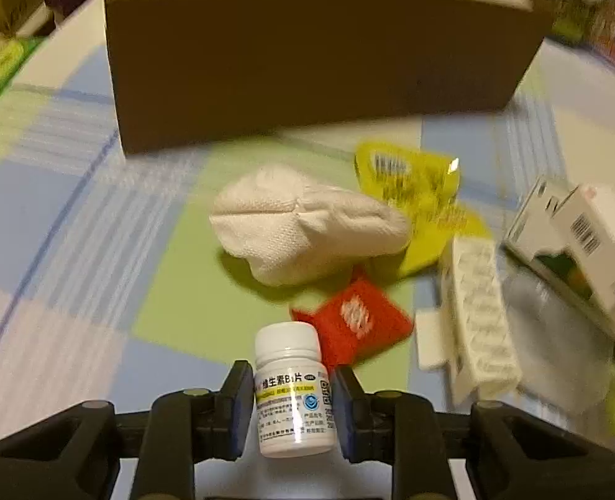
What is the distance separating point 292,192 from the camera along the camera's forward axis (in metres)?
0.222

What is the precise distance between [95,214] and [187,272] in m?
0.073

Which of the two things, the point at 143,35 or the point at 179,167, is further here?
the point at 179,167

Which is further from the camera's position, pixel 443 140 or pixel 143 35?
pixel 443 140

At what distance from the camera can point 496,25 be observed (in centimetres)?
30.2

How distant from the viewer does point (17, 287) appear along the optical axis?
0.737 ft

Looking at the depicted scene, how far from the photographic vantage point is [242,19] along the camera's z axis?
0.779ft

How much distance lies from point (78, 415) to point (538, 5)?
0.420 metres

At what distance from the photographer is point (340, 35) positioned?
0.271 meters

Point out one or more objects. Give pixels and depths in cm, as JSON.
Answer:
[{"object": "red packet", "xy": [357, 317], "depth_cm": 22.4}, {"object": "white ribbed clip", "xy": [478, 314], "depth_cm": 22.0}, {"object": "open brown cardboard box", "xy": [307, 47], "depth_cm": 27.1}, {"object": "small white pill bottle", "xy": [292, 395], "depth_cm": 14.0}, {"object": "yellow packet", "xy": [407, 184], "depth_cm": 31.0}, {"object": "white cloth wad", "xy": [307, 233], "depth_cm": 21.9}]

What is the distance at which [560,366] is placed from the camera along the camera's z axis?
0.780 ft

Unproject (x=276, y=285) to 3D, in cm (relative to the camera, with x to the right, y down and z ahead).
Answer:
(-1.7, 1.9, 25.2)

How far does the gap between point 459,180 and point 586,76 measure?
36.2 centimetres

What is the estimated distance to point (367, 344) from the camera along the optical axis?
0.743 feet

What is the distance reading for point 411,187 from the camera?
30.5cm

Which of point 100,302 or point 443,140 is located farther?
point 443,140

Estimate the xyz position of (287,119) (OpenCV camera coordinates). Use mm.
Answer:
(-14, -93, 321)

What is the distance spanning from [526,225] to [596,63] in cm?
46.1
